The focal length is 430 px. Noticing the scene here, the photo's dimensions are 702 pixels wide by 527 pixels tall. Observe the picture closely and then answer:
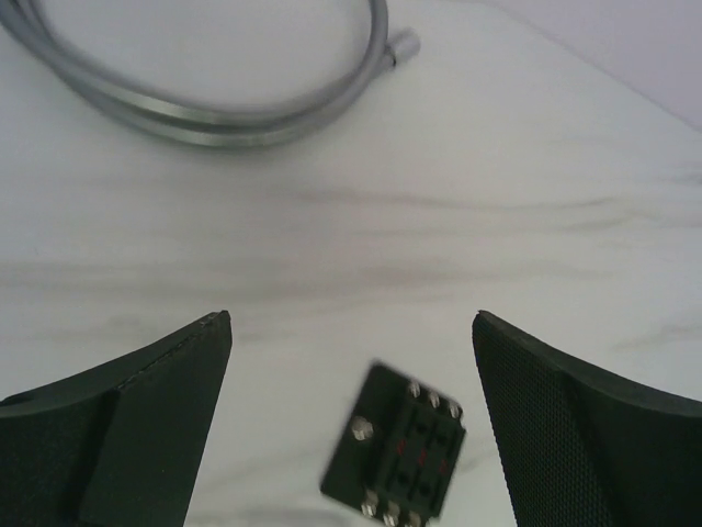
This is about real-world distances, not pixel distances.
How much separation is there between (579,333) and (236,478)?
278 mm

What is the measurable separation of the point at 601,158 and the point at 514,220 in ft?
0.459

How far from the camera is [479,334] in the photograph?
13.9 cm

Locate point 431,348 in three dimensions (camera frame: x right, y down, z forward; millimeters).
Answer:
(56, 58, 300)

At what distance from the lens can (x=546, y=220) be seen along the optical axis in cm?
37.2

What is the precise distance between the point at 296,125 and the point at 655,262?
1.143ft

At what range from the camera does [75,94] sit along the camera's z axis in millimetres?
279

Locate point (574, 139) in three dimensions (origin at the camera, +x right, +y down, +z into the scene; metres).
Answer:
(0.217, -0.122, 0.414)

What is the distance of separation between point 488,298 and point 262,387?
7.08 inches

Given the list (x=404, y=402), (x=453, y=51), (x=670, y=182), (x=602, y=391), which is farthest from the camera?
(x=670, y=182)

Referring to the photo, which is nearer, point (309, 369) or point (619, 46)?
point (309, 369)

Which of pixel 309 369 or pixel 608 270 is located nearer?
pixel 309 369

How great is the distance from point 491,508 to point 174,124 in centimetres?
32.8

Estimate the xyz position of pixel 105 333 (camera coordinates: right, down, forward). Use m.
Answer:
(-0.139, 0.038, 0.242)

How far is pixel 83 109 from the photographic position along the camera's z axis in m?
0.278

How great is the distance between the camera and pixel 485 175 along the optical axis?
0.367 meters

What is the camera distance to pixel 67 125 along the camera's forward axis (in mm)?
271

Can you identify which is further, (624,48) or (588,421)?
(624,48)

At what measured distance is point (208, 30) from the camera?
1.067ft

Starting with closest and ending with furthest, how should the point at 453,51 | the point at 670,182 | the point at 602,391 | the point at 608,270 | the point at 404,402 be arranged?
the point at 602,391 < the point at 404,402 < the point at 608,270 < the point at 453,51 < the point at 670,182

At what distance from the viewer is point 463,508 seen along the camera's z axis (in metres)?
0.272

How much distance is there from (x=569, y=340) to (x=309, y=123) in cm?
26.2

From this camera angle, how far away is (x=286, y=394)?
0.261 m
